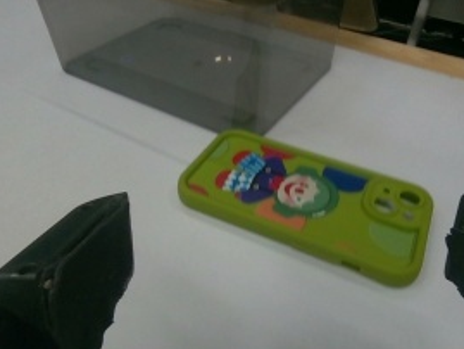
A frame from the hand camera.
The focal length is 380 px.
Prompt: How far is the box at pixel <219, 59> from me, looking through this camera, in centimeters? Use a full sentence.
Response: The z-distance from the camera to the box at pixel <219, 59> is 24.8 centimeters.

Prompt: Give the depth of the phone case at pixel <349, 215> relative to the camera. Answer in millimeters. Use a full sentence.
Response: From where the picture was taken, the phone case at pixel <349, 215> is about 223 millimeters away.

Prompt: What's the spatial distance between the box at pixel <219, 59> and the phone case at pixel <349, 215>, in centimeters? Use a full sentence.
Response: The 3D distance between the box at pixel <219, 59> and the phone case at pixel <349, 215> comes to 13.1 centimeters.

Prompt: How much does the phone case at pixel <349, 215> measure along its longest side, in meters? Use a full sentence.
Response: Based on the photo, the length of the phone case at pixel <349, 215> is estimated at 0.148 meters.

